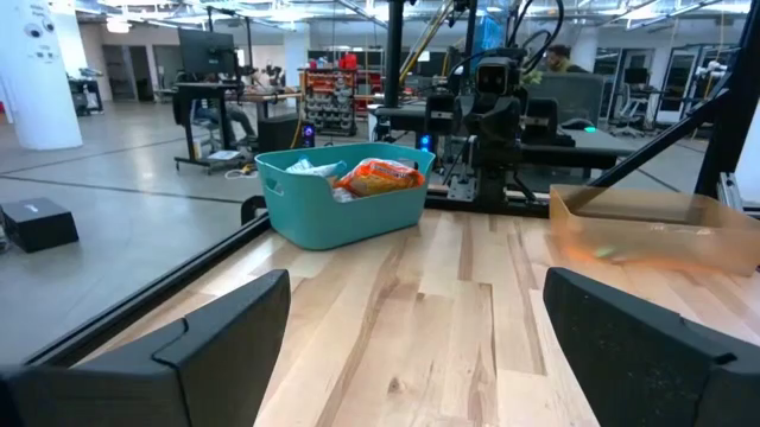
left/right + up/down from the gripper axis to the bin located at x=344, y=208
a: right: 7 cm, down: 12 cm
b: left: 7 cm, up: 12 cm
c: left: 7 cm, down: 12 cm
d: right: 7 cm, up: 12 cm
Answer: c
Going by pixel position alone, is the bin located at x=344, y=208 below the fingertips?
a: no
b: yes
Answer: a
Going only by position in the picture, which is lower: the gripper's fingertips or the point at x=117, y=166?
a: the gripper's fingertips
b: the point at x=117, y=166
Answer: a
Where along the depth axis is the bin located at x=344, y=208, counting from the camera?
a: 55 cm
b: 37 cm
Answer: a
